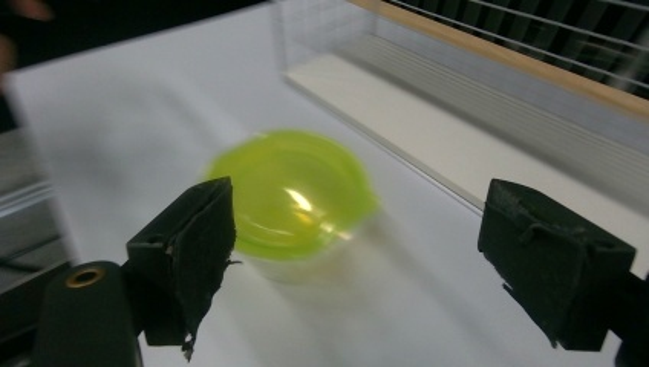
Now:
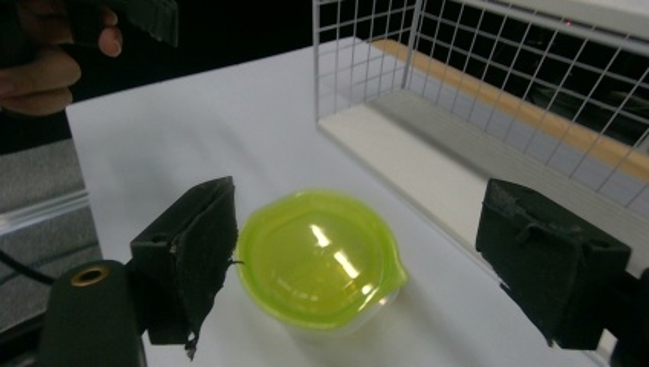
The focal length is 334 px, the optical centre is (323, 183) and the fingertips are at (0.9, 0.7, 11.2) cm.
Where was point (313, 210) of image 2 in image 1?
[277, 149]
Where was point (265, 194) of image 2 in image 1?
[227, 140]
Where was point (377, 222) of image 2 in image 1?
[346, 159]
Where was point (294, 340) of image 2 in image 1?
[270, 282]
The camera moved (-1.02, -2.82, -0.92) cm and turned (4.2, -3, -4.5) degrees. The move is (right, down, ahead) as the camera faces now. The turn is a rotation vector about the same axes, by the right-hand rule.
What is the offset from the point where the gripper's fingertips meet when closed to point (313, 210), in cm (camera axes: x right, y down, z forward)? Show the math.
Same point in image 1: (277, 149)
Lens distortion: small
Corrected for the turn = (277, 149) rotated by (-4.2, 3, 4.5) degrees = (297, 171)
Shift in y = 171 − 210 = -39 px
Pixels from centre = 171 − 183 = -12 px
Depth = (focal length × move down − pixels from centre × move ahead) ÷ shift = (334 × (-2.82) − (-12) × (-0.92)) ÷ (-39) = (-941.88 − 11.04) ÷ (-39) = -952.92 ÷ (-39) = 24.4 cm
Right of the camera = (x − centre x) × depth ÷ focal length = (313 − 323) × 24.4 ÷ 334 = -0.7 cm
Down from the camera = (y − centre y) × depth ÷ focal length = (210 − 183) × 24.4 ÷ 334 = 2.0 cm
Offset = (right, down, depth) − fingertips = (-0.7, 2.0, 24.4) − (0.9, 0.7, 11.2) = (-1.6, 1.3, 13.2) cm
Is that point where the fingertips would close? no
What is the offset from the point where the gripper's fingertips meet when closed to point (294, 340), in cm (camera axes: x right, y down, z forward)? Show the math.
Same point in image 1: (270, 282)
Lens distortion: small
Corrected for the turn = (270, 282) rotated by (-4.2, 3, 4.5) degrees = (278, 304)
Shift in y = 304 − 340 = -36 px
Pixels from centre = 304 − 183 = 121 px
Depth = (focal length × move down − pixels from centre × move ahead) ÷ shift = (334 × (-2.82) − 121 × (-0.92)) ÷ (-36) = (-941.88 − (-111.32)) ÷ (-36) = -830.56 ÷ (-36) = 23.1 cm
Right of the camera = (x − centre x) × depth ÷ focal length = (294 − 323) × 23.1 ÷ 334 = -2.0 cm
Down from the camera = (y − centre y) × depth ÷ focal length = (340 − 183) × 23.1 ÷ 334 = 10.9 cm
Offset = (right, down, depth) − fingertips = (-2.0, 10.9, 23.1) − (0.9, 0.7, 11.2) = (-2.9, 10.2, 11.9) cm
Is that point where the fingertips would close? no
